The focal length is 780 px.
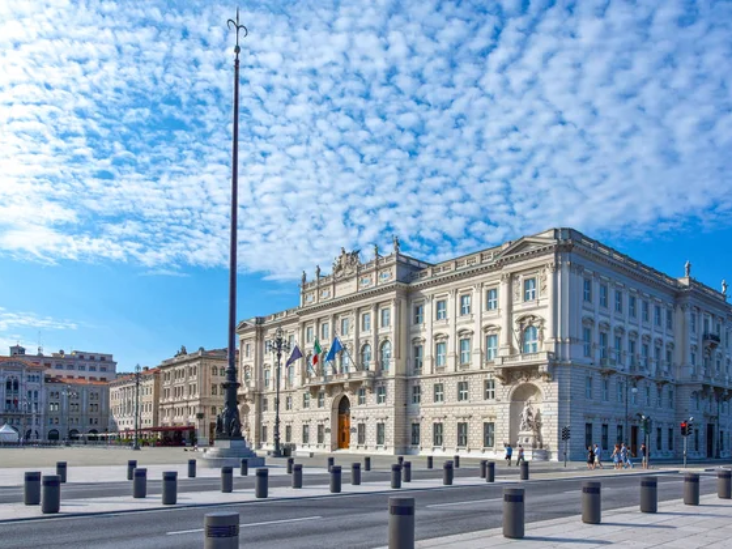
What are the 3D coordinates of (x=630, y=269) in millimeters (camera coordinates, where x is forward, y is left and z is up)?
(63484, -21704, 370)

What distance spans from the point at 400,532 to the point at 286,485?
717 inches

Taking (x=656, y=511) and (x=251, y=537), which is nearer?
(x=251, y=537)

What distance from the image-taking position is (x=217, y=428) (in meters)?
41.7

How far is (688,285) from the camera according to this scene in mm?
70290

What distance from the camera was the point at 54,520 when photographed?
17332 mm

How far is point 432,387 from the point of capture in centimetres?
6947

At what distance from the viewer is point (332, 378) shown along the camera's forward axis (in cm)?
7971

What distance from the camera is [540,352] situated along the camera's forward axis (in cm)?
5740

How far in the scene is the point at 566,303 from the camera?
57.1m

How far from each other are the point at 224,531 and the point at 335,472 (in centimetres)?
1653

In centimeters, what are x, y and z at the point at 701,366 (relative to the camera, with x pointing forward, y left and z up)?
(7010, -3037, -835)

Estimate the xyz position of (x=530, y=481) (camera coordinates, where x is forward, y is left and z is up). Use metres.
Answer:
(33.34, -7.06, -8.92)

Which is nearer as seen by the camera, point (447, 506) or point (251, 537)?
point (251, 537)

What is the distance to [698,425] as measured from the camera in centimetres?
6972

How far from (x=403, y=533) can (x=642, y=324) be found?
58.4 meters

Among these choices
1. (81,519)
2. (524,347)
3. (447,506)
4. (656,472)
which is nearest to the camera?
(81,519)

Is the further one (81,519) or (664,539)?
(81,519)

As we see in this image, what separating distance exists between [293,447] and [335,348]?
9.74 m

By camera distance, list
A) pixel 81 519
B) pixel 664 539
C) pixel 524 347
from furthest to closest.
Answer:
pixel 524 347
pixel 81 519
pixel 664 539

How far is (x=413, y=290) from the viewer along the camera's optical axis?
73.3m

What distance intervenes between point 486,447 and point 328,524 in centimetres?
4782

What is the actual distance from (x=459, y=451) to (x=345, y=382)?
53.7 feet
